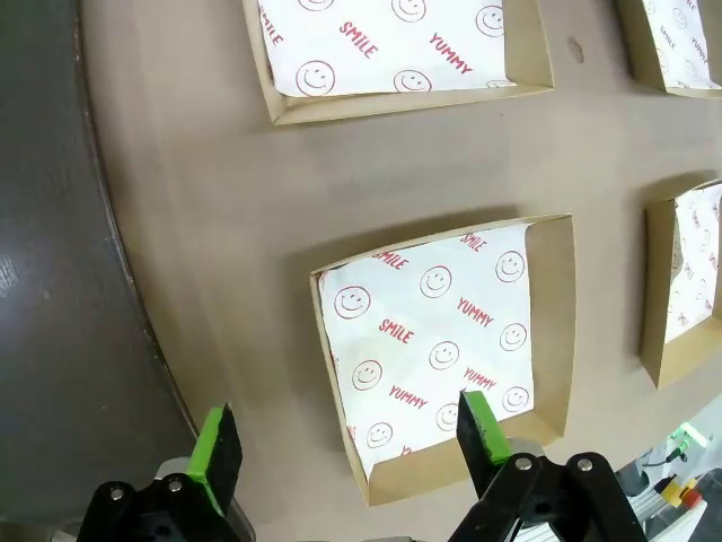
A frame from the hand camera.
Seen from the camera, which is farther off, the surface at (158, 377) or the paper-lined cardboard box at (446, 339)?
the paper-lined cardboard box at (446, 339)
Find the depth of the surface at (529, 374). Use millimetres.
244 mm
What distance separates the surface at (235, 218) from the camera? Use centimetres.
18.6 cm
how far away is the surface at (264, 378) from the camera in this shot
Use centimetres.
21.0 cm
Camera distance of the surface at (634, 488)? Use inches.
19.8 in
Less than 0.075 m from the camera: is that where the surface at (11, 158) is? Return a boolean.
false
